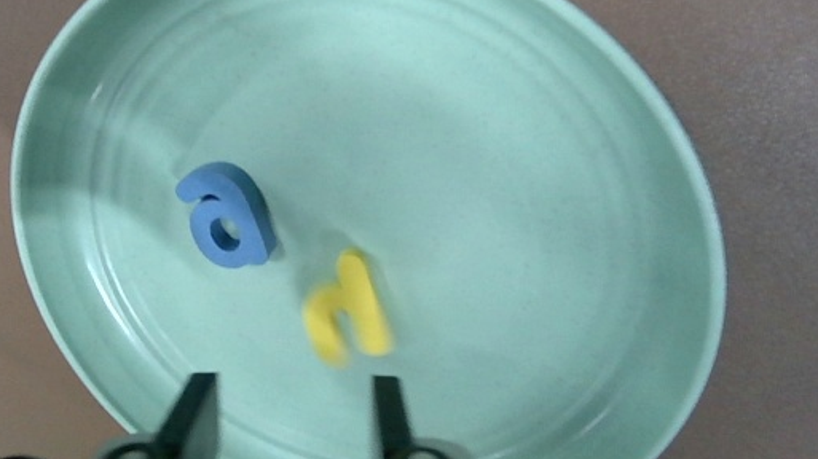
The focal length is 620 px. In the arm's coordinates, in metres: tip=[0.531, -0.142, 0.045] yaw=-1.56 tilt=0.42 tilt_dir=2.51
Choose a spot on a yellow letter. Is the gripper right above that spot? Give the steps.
Yellow letter: pixel (348, 308)
Where the gripper would land: (333, 333)
Offset right in the image: about 0.005 m
Offset up in the image: about 0.011 m
Image right, in the arm's axes = (cos(yaw), sin(yaw)) = (cos(-1.56), sin(-1.56)) = (0.011, -1.000)
Image up, in the arm's axes = (-sin(yaw), cos(yaw)) = (1.000, 0.011)
Move = offset right * image right + offset up * image up = 0.005 * (0.011, -1.000) + 0.011 * (1.000, 0.011) = (0.011, -0.005) m
Target = tip + move = (0.531, -0.142) + (0.011, -0.005) = (0.542, -0.147) m
Distance to move = sqrt(0.011^2 + (-0.005)^2) = 0.012 m
Lined up (within 0.02 m)? 0.012 < 0.02, so yes
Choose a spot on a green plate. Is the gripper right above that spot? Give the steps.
Green plate: pixel (121, 77)
Where the gripper would land: (333, 333)
Offset right in the image: about -0.061 m
Offset up in the image: about 0.083 m
Image right, in the arm's axes = (cos(yaw), sin(yaw)) = (cos(-1.56), sin(-1.56)) = (0.011, -1.000)
Image up, in the arm's axes = (-sin(yaw), cos(yaw)) = (1.000, 0.011)
Move = offset right * image right + offset up * image up = -0.061 * (0.011, -1.000) + 0.083 * (1.000, 0.011) = (0.082, 0.062) m
Target = tip + move = (0.531, -0.142) + (0.082, 0.062) = (0.613, -0.080) m
Distance to move = sqrt(0.082^2 + 0.062^2) = 0.103 m
Lined up (within 0.02 m)? 0.103 >= 0.02, so no
